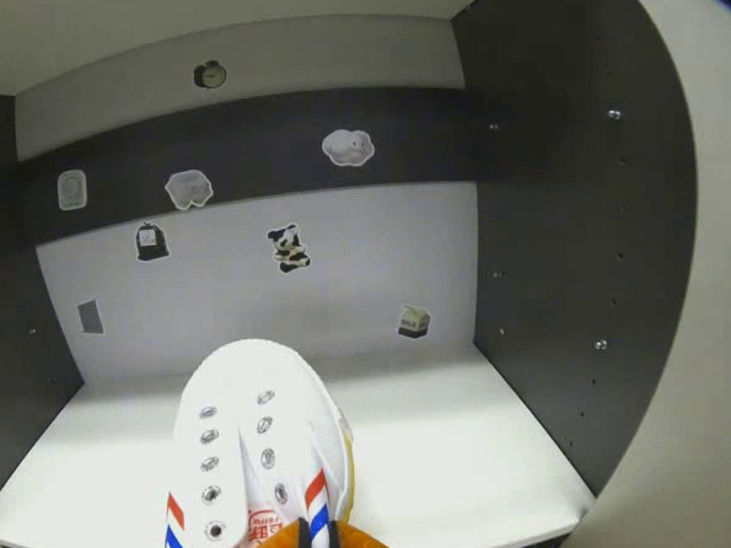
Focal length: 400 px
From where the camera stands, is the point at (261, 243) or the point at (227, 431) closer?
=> The point at (227, 431).
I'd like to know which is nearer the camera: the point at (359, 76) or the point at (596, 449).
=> The point at (596, 449).
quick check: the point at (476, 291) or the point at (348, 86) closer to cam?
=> The point at (348, 86).
